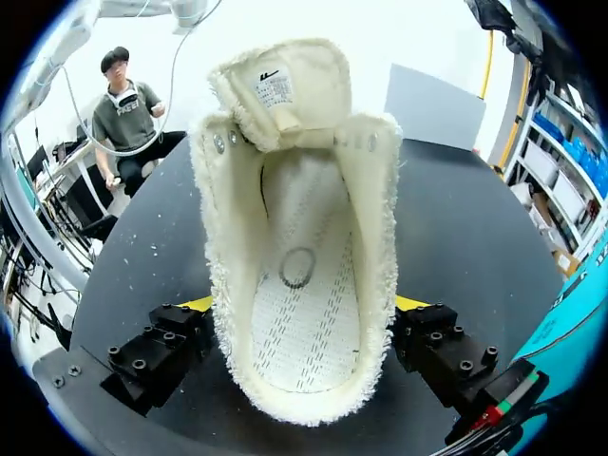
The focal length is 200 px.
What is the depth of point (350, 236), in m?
0.152
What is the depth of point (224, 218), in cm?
9.0
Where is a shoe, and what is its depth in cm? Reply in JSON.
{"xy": [296, 173], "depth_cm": 21.1}
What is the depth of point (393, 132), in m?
0.075
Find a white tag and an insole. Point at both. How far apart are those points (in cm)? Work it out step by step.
White tag: at (273, 89), depth ≈ 11.8 cm
Insole: at (305, 325), depth ≈ 10.3 cm
Difference in the image plane ≈ 15.5 cm
Depth difference = 11.8 - 10.3 = 1.5 cm
Distance = √(difference in the image plane² + depth difference²) = √(15.5² + 1.5²) = 15.6 cm
